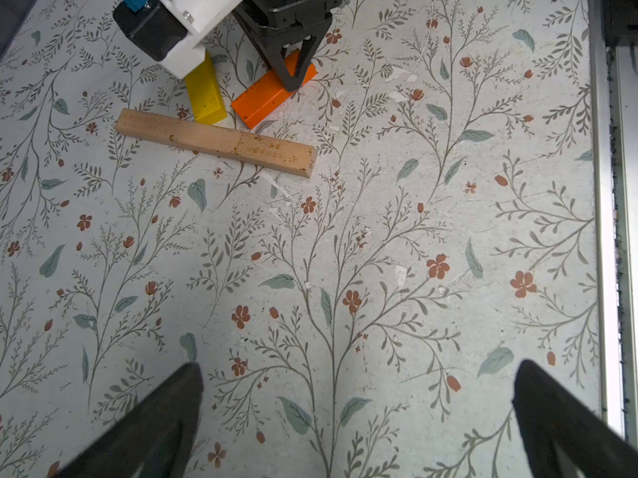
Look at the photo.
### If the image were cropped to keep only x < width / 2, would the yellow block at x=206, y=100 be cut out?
No.

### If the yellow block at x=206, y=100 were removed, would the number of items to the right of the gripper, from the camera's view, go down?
No.

